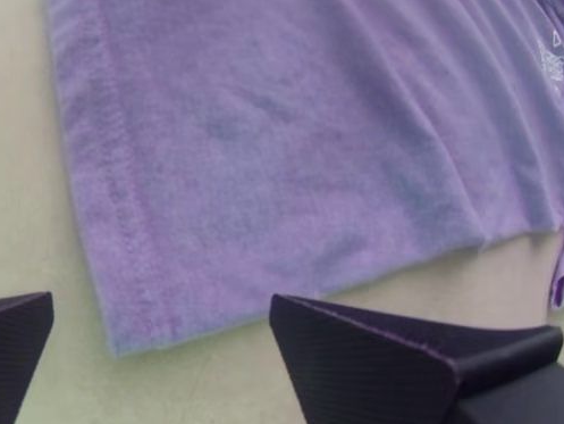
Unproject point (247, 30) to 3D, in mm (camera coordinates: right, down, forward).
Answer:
(-11, -76, 153)

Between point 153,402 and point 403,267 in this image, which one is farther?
point 403,267

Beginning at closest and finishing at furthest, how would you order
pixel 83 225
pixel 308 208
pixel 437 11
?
pixel 83 225 → pixel 308 208 → pixel 437 11

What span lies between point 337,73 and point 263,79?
0.128 feet

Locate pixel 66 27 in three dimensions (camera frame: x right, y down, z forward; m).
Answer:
(-0.077, -0.071, 0.119)

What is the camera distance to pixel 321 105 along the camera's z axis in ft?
0.546

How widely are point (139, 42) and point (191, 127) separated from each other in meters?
0.039

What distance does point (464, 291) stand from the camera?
0.680ft

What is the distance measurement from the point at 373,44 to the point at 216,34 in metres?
0.085

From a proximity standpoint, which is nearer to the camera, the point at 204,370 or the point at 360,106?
the point at 204,370

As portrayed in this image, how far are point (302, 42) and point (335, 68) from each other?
19 millimetres

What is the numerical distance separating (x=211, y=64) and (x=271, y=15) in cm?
4.1

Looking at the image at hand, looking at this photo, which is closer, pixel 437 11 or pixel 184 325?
pixel 184 325

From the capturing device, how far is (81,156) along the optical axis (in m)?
0.121

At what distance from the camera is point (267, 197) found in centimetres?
15.2

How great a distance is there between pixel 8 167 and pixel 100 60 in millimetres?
52

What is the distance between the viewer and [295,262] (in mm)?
156

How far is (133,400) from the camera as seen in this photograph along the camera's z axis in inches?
4.92

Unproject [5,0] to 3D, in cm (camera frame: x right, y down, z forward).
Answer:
(-10.1, -8.5, 10.8)

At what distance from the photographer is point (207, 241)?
0.140 m

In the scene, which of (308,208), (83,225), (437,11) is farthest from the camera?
(437,11)

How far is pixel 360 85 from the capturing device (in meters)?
0.178

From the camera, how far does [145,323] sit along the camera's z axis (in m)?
0.128
